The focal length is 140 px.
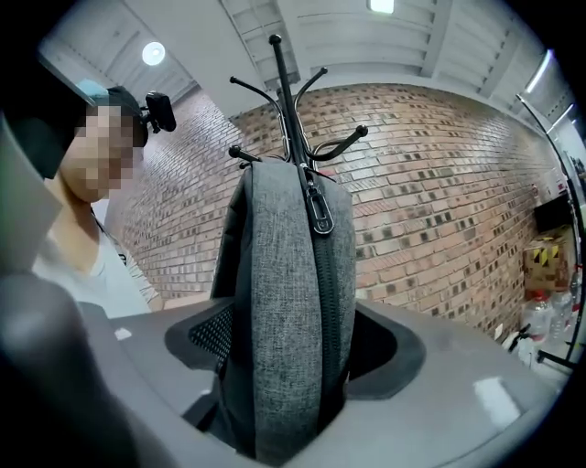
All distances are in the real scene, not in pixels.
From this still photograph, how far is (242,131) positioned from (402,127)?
1141 millimetres

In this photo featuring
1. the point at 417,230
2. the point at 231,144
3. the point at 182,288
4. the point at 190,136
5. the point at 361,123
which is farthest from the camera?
the point at 190,136

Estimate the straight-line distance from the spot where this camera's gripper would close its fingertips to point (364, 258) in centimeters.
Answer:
55.9

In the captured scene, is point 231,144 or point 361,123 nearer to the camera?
point 361,123

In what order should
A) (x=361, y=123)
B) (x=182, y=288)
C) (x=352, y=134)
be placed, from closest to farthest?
(x=352, y=134)
(x=361, y=123)
(x=182, y=288)

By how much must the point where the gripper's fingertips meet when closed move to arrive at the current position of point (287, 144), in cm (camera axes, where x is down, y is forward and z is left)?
(-23.2, 14.9, 0.3)

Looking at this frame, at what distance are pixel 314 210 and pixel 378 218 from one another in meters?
0.613

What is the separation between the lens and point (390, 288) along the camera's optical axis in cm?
50.7

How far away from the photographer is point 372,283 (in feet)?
1.744

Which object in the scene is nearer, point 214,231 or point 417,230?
point 417,230

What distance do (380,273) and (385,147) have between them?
2.217 ft

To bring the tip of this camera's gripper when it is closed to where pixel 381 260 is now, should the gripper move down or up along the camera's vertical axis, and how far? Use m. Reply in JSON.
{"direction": "down", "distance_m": 0.068}

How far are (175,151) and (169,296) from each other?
1.548 m

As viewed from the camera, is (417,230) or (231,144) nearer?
(417,230)

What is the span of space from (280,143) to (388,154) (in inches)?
25.28

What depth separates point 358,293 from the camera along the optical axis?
0.539 metres

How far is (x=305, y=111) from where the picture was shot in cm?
80.3

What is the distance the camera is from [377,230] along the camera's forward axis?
1.855 ft

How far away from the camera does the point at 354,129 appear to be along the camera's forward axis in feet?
2.254

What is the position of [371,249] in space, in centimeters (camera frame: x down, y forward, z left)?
(7.3, 56.0, -34.5)

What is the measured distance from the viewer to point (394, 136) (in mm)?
618

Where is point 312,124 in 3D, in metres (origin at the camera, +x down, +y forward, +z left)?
(-0.698, 0.761, -0.129)

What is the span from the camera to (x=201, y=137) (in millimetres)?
1067

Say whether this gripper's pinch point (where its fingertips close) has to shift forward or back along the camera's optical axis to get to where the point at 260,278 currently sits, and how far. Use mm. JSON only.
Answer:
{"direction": "back", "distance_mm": 34}

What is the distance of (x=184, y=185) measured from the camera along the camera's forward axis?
97.3 centimetres

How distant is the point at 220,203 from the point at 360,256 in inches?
33.37

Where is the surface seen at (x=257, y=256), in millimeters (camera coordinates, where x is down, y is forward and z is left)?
(13, 76, 20)
